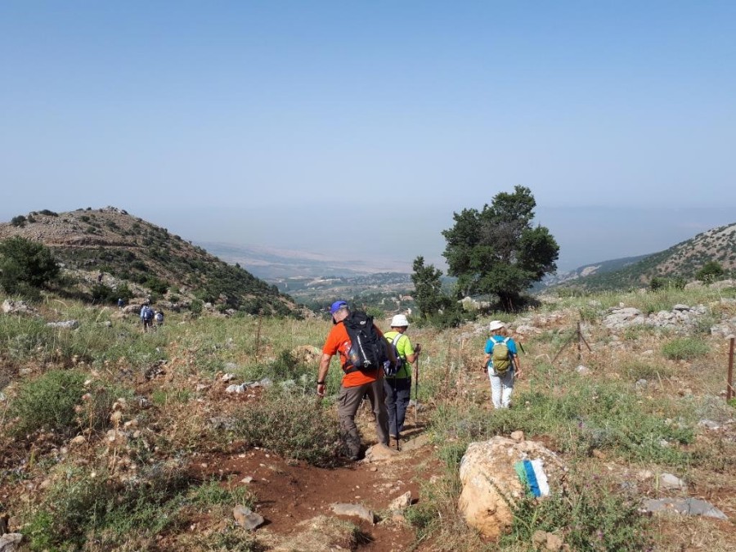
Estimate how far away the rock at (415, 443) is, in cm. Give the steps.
Edges: (400, 448), (430, 438)
Actual size ≈ 39.4 cm
Size in pixels = √((430 − 400)² + (448 − 438)²) = 32 px
Focal length ≈ 480 px
Distance = focal length × actual size ÷ size in pixels = 480 × 39.4 ÷ 32 = 591.0 cm
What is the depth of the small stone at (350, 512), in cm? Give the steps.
Edges: (331, 505), (374, 517)
Actual size ≈ 38.5 cm
Size in pixels = √((374 − 331)² + (517 − 505)²) = 45 px
Distance = focal length × actual size ÷ size in pixels = 480 × 38.5 ÷ 45 = 410.7 cm
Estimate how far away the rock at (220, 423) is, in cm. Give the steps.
Edges: (209, 422), (234, 422)
Actual size ≈ 28.0 cm
Size in pixels = 234 − 209 = 25 px
Distance = focal length × actual size ÷ size in pixels = 480 × 28.0 ÷ 25 = 537.6 cm
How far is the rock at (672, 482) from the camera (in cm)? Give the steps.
Edges: (658, 479), (685, 485)
Actual size ≈ 24.2 cm
Size in pixels = √((685 − 658)² + (485 − 479)²) = 28 px
Distance = focal length × actual size ÷ size in pixels = 480 × 24.2 ÷ 28 = 414.9 cm
